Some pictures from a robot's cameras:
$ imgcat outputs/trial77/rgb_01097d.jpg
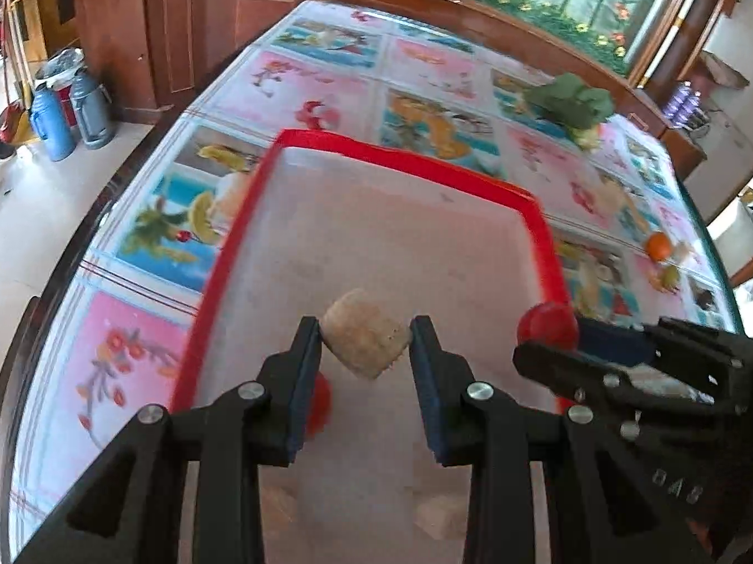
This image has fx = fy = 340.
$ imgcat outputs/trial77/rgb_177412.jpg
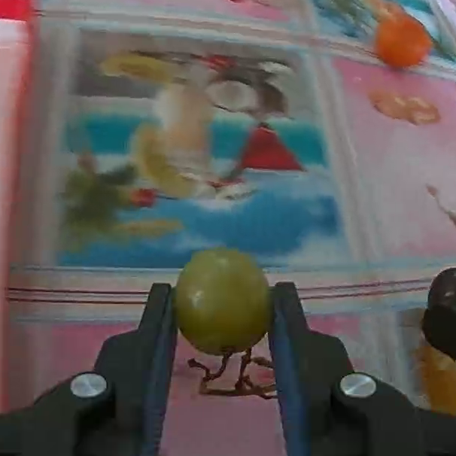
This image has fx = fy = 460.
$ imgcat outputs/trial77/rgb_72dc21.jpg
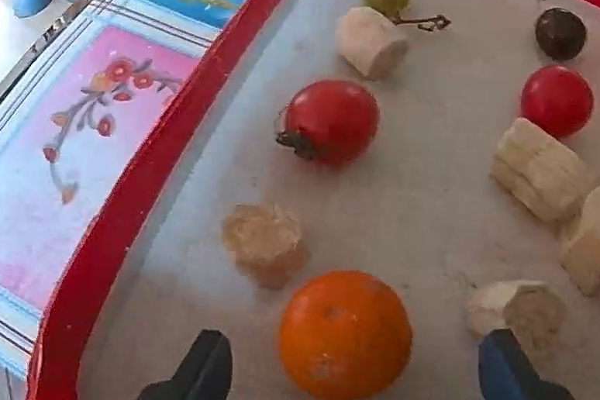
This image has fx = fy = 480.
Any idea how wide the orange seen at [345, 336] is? approximately 3.5 cm
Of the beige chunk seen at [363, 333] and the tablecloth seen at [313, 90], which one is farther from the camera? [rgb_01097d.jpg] the tablecloth
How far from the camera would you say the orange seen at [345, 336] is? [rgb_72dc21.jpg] approximately 11.4 cm
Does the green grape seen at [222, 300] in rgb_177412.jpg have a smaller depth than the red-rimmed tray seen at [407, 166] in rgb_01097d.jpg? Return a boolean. true
